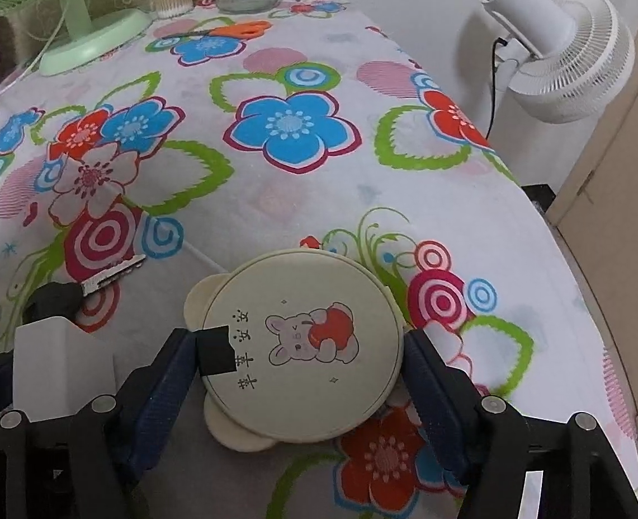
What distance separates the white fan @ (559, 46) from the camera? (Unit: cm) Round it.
Around 37 cm
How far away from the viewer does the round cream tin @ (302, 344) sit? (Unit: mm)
Around 116 mm
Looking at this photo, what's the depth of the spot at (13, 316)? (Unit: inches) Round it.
Around 5 in
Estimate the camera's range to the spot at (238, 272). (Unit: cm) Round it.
Around 13 cm
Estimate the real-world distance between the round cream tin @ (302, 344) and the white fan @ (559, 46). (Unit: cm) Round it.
Around 60 cm
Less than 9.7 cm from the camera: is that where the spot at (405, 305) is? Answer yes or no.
No
